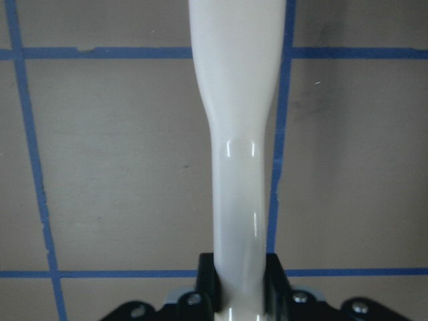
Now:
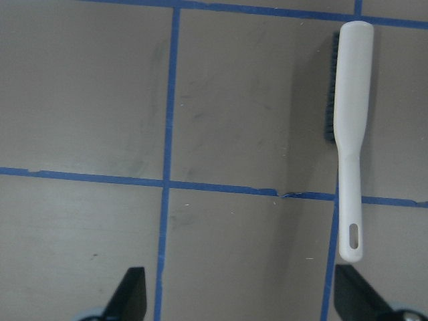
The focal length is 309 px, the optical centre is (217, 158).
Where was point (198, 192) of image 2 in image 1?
[334, 63]
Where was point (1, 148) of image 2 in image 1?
[30, 16]
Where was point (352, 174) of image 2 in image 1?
out of view
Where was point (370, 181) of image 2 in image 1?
out of view
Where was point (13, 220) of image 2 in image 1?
[67, 126]
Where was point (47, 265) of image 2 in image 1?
[123, 184]
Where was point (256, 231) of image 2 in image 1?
[414, 115]
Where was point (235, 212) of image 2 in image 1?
[386, 89]
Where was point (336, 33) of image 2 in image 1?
out of view
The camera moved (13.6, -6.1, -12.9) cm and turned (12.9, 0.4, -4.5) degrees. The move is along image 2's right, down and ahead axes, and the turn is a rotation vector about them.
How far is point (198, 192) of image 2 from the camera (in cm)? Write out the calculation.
Match in image 1: (334, 63)
Lens distortion: small
Without the rotation = (334, 63) rotated by (-12.9, -0.4, 4.5) degrees = (331, 144)
Parallax in x = 331 - 198 = 133 px
Pixels from centre = 331 - 217 = 114 px
Depth = (focal length * move right - pixels from centre * move ahead) / parallax = (309 * 13.6 - 114 * (-12.9)) / 133 = (4202.4 - (-1470.6)) / 133 = 5673 / 133 = 42.7 cm
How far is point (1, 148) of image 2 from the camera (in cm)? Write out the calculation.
Match in image 1: (30, 16)
Lens distortion: small
Without the rotation = (30, 16) rotated by (-12.9, -0.4, 4.5) degrees = (50, 80)
Parallax in y = 80 - 148 = -68 px
Pixels from centre = 80 - 158 = -78 px
Depth = (focal length * move down - pixels from centre * move ahead) / parallax = (309 * (-6.1) - (-78) * (-12.9)) / (-68) = (-1884.9 - 1006.2) / (-68) = -2891.1 / (-68) = 42.5 cm
